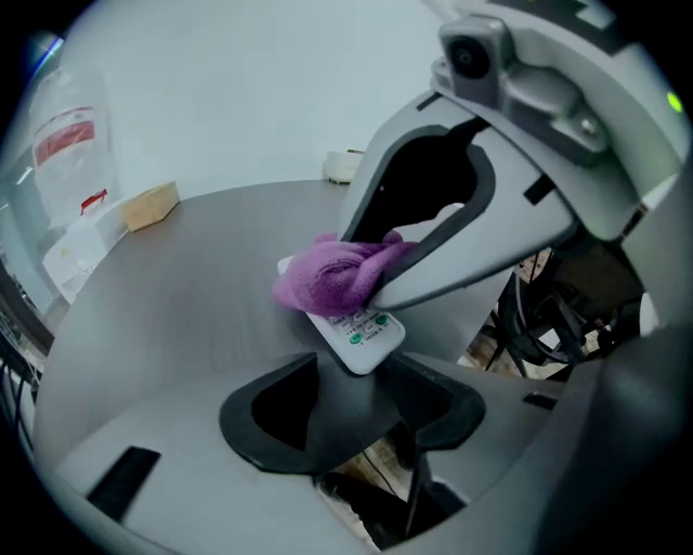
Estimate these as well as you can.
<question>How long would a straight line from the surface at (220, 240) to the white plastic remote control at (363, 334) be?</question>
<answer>About 10.4 inches</answer>
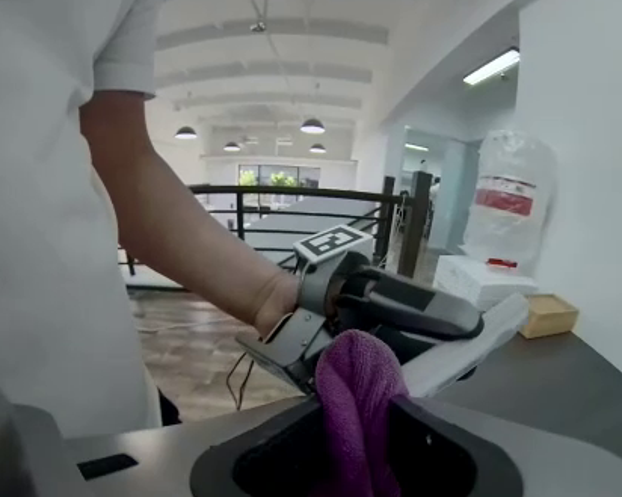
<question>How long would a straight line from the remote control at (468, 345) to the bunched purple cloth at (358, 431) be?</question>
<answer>About 3.4 inches</answer>
